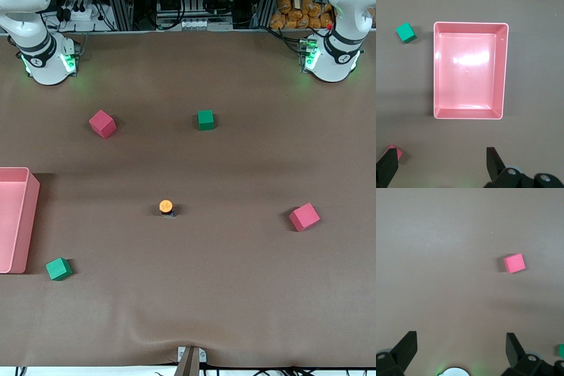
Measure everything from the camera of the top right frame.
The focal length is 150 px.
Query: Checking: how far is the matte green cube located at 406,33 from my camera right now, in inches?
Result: 20.8
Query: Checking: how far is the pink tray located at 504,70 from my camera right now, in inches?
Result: 20.6
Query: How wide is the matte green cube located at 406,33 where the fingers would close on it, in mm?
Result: 52
